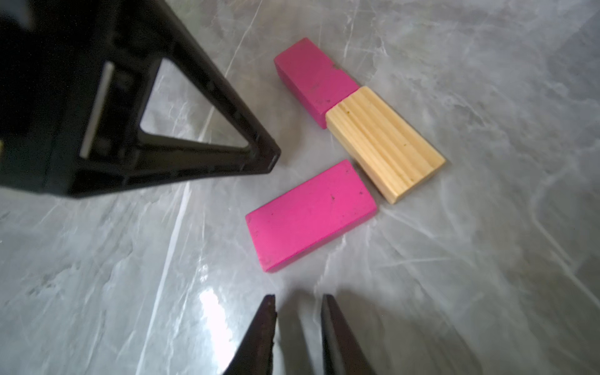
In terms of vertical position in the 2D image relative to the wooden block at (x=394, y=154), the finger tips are further down.
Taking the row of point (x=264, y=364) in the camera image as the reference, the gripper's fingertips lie above it.
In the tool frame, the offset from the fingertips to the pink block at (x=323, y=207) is 1.2 centimetres right, 3.4 centimetres up and 2.4 centimetres forward.
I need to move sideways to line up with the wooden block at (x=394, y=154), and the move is 4.7 centimetres right.
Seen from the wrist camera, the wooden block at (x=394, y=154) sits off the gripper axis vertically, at 5.5 centimetres up.
